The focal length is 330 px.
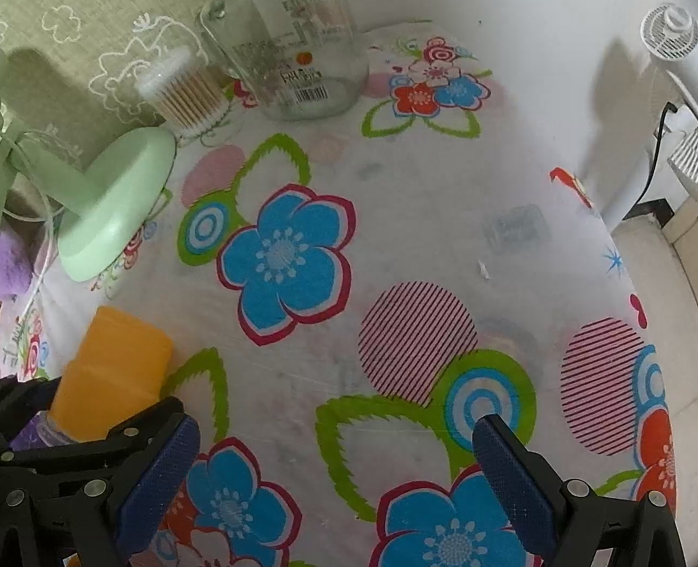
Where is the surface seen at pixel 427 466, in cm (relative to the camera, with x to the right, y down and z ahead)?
(3.5, 7.7, 12.2)

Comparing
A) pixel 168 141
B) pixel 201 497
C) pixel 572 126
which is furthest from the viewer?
pixel 168 141

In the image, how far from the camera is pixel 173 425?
8.9cm

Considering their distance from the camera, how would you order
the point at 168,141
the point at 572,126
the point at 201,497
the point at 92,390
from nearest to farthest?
the point at 92,390 → the point at 201,497 → the point at 572,126 → the point at 168,141

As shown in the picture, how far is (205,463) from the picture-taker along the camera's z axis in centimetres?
14.6

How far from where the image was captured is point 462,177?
0.555 feet

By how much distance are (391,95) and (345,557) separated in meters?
0.277

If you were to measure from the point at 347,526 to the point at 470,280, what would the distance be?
12.8 centimetres

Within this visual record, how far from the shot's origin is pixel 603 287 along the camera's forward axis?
129mm

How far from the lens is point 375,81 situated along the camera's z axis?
0.218m

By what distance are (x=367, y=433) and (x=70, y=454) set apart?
131 millimetres

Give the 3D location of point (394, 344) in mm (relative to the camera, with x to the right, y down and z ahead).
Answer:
(20, 27, 146)

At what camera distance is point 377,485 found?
12.4 cm

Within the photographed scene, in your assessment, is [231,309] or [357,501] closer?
[357,501]

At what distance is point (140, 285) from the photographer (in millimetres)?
205

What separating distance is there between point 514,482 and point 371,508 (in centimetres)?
7.5

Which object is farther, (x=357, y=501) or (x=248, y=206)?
(x=248, y=206)

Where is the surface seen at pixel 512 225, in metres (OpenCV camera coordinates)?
(0.083, -0.031, 0.152)

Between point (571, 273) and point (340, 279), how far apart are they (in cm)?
11.7

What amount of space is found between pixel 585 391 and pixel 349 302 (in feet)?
0.398

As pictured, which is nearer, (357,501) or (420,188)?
(357,501)

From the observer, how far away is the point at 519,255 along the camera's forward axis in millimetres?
146

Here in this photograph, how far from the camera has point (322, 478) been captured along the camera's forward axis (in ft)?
0.430
